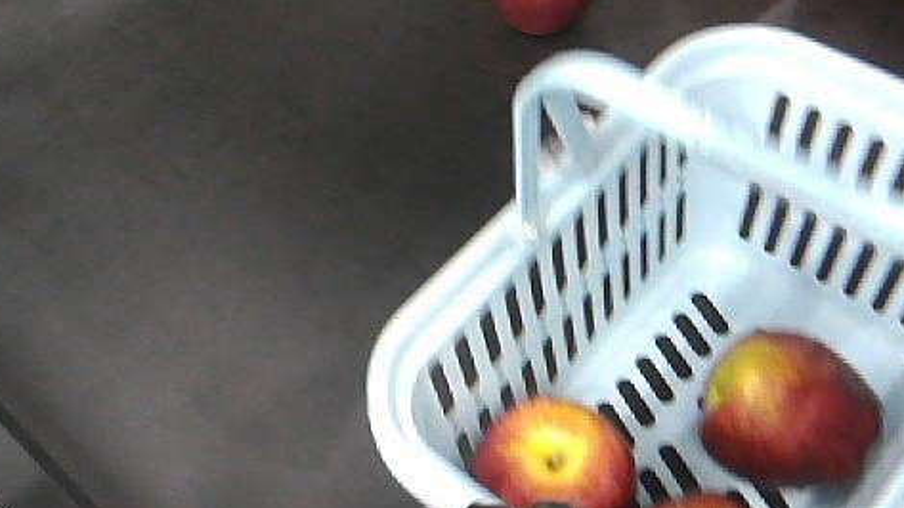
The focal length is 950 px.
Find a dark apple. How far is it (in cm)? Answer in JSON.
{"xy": [549, 451], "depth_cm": 42.2}
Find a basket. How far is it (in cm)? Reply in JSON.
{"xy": [744, 199], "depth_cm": 51.5}
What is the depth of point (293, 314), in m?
0.554
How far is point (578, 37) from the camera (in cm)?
67.0
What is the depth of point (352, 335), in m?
0.544
